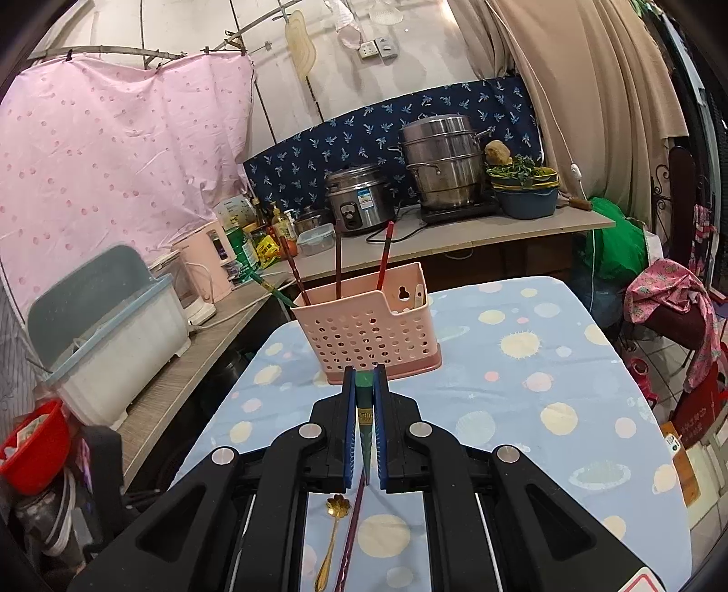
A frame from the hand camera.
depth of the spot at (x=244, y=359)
about 0.786 m
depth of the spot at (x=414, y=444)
about 0.071 m
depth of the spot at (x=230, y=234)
about 0.911 m
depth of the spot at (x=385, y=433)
about 0.077 m
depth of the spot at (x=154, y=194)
about 0.731 m
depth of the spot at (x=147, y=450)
about 0.317 m
